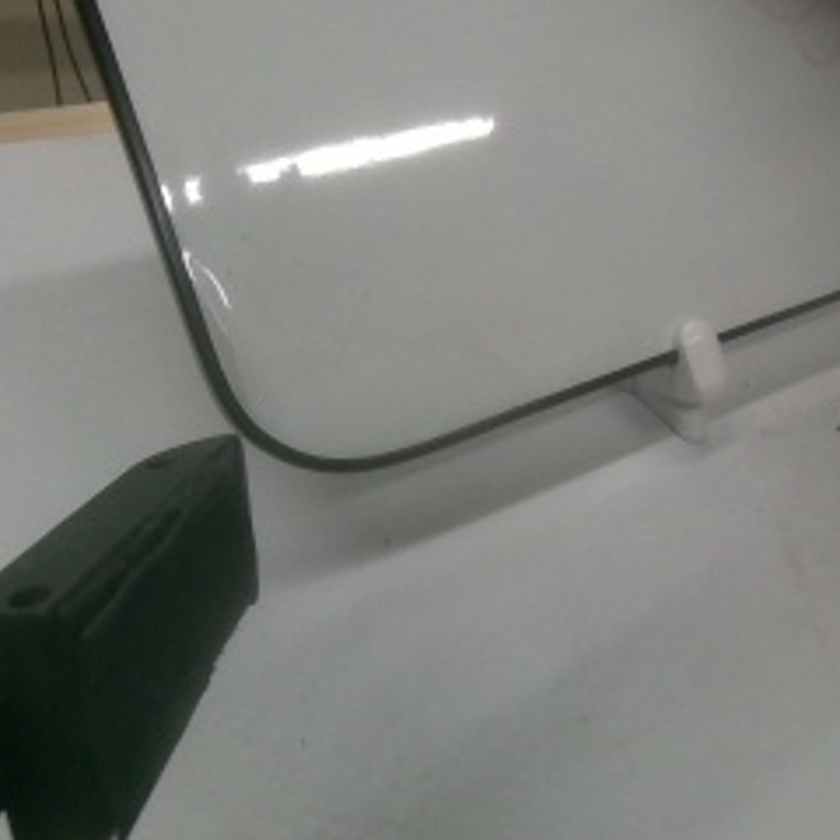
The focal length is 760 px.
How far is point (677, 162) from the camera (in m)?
0.214
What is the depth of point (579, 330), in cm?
19.9
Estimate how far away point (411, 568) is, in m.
0.187
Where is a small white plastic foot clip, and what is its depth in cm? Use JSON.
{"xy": [680, 390], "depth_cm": 21.7}
